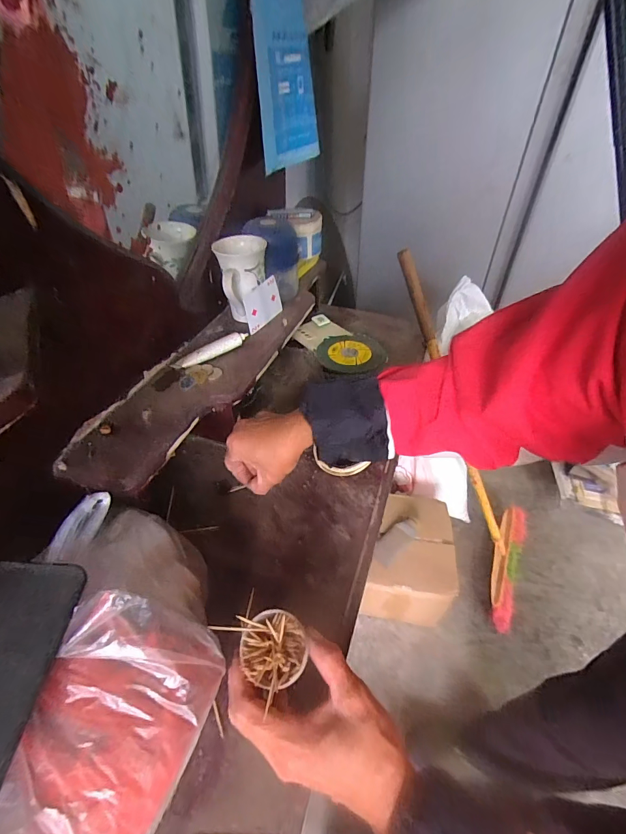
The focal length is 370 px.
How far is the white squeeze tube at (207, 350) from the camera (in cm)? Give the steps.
Opposite edges: (175, 368), (247, 333)
Physical size: about 10.7 cm
Size in the image = sqrt((247 - 175)^2 + (368 - 333)^2) = 80 px
Depth = focal length * physical size / size in the image = 370 * 10.7 / 80 = 49.5 cm
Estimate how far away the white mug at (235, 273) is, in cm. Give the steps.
Opposite edges: (223, 237), (247, 323)
Physical size: about 13.1 cm
Size in the image = sqrt((247 - 223)^2 + (323 - 237)^2) = 89 px
Depth = focal length * physical size / size in the image = 370 * 13.1 / 89 = 54.5 cm
